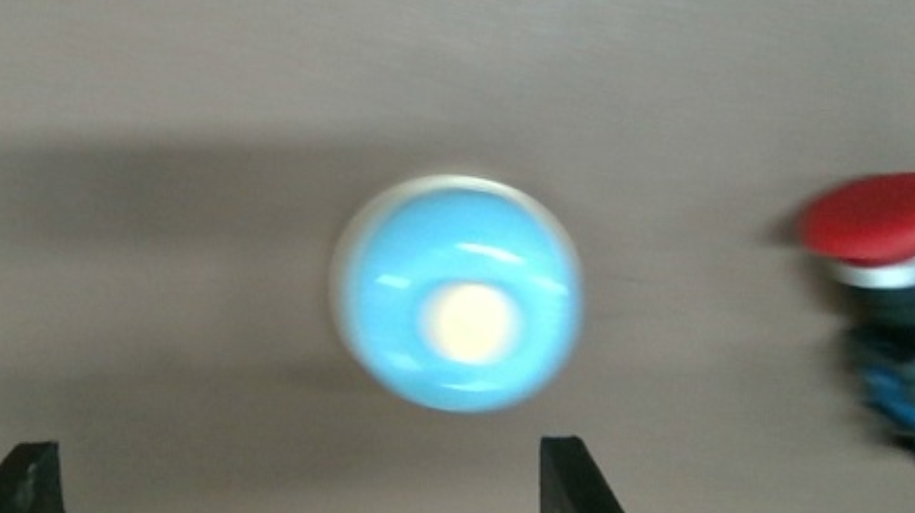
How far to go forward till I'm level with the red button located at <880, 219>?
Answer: roughly 44 millimeters
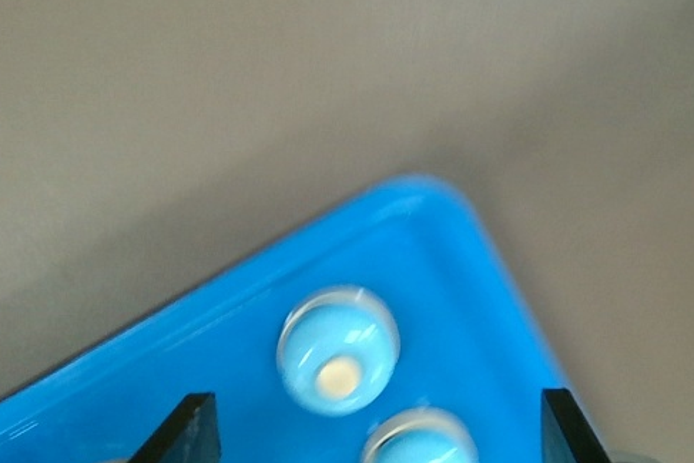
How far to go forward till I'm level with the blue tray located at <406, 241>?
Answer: roughly 144 millimeters
